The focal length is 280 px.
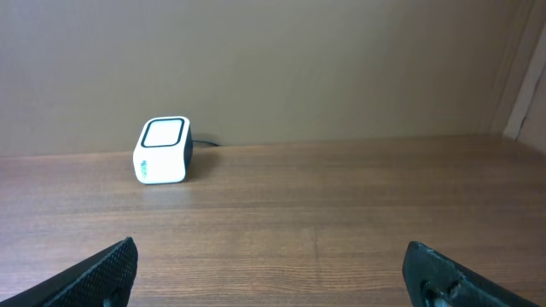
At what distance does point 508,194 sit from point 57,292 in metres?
0.565

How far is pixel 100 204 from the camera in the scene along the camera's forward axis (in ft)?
1.483

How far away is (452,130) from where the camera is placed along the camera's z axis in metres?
0.650

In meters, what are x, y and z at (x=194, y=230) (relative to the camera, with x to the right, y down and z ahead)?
(-0.105, 0.109, 0.385)

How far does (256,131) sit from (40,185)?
16.98 inches

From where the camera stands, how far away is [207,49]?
1.818 feet

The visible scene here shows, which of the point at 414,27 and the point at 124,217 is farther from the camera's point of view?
the point at 414,27

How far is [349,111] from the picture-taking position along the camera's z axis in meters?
0.621

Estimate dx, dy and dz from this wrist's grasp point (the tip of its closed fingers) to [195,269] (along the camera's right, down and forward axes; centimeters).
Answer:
(-8.7, 10.3, 22.8)

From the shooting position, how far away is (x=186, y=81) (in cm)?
58.1

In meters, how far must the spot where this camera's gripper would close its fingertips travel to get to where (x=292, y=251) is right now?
0.265

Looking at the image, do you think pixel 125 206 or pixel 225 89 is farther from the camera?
pixel 225 89

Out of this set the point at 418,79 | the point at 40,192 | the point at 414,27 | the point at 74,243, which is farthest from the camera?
the point at 418,79

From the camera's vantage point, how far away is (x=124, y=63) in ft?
1.837

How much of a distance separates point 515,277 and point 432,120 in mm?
414

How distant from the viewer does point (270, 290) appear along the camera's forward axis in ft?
0.968

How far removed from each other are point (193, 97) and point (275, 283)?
0.430 meters

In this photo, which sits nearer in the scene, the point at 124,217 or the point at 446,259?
the point at 446,259

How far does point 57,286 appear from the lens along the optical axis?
0.204 ft

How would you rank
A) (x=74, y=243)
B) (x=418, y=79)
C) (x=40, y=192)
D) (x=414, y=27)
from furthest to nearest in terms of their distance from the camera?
(x=418, y=79)
(x=414, y=27)
(x=40, y=192)
(x=74, y=243)

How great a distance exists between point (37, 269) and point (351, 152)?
544 millimetres

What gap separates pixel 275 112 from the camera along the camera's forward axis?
2.023ft

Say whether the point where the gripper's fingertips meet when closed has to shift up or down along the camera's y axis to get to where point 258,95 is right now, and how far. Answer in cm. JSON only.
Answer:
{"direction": "up", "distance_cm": 15.7}

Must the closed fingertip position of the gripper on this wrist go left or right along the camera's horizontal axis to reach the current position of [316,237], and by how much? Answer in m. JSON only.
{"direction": "right", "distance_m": 0.061}

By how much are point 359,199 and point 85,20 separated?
0.598 metres

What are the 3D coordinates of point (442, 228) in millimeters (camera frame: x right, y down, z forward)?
(233, 102, 372)

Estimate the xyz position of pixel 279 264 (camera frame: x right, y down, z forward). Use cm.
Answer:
(1.0, 13.2, 32.6)
